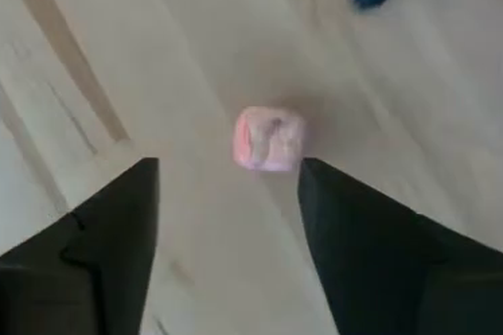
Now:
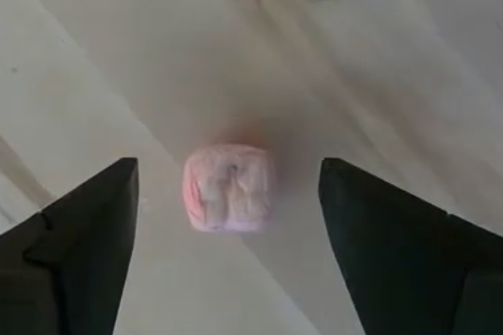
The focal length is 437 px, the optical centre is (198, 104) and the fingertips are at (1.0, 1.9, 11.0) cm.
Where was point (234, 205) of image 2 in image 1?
[273, 149]
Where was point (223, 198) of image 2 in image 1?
[266, 143]
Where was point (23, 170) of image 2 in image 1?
[110, 111]
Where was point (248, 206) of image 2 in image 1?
[284, 152]
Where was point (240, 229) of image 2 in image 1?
[273, 168]
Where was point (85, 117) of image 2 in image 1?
[166, 76]
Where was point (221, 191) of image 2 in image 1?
[265, 137]
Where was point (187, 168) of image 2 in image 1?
[242, 117]
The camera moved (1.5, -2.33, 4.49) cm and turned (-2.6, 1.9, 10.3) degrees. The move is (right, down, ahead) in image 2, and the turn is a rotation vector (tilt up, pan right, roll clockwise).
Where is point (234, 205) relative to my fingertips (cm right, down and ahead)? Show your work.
Same point in image 1: (273, 149)
Lens distortion: small
Corrected for the turn = (273, 149) rotated by (2.6, -1.9, -10.3) degrees = (263, 116)
Shift in y = 116 - 205 = -89 px
Pixels from centre = 116 - 104 = 12 px
Depth = (focal length * move down - pixels from centre * move ahead) / shift = (437 * (-2.33) - 12 * 4.49) / (-89) = (-1018.21 - 53.88) / (-89) = -1072.09 / (-89) = 12.0 cm
Right of the camera = (x - centre x) * depth / focal length = (234 - 198) * 12.0 / 437 = 1.0 cm
Down from the camera = (y - centre y) * depth / focal length = (205 - 104) * 12.0 / 437 = 2.8 cm
Offset = (right, down, depth) - fingertips = (1.0, 2.8, 12.0) - (1.0, 1.9, 11.0) = (0.0, 0.9, 1.0) cm
Between the fingers? maybe
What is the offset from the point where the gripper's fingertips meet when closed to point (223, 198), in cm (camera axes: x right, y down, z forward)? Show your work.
Same point in image 1: (266, 143)
Lens distortion: small
Corrected for the turn = (266, 143) rotated by (2.6, -1.9, -10.3) degrees = (255, 112)
Shift in y = 112 - 198 = -86 px
Pixels from centre = 112 - 104 = 8 px
Depth = (focal length * move down - pixels from centre * move ahead) / shift = (437 * (-2.33) - 8 * 4.49) / (-86) = (-1018.21 - 35.92) / (-86) = -1054.13 / (-86) = 12.3 cm
Right of the camera = (x - centre x) * depth / focal length = (223 - 198) * 12.3 / 437 = 0.7 cm
Down from the camera = (y - centre y) * depth / focal length = (198 - 104) * 12.3 / 437 = 2.6 cm
Offset = (right, down, depth) - fingertips = (0.7, 2.6, 12.3) - (1.0, 1.9, 11.0) = (-0.3, 0.7, 1.3) cm
Between the fingers? maybe
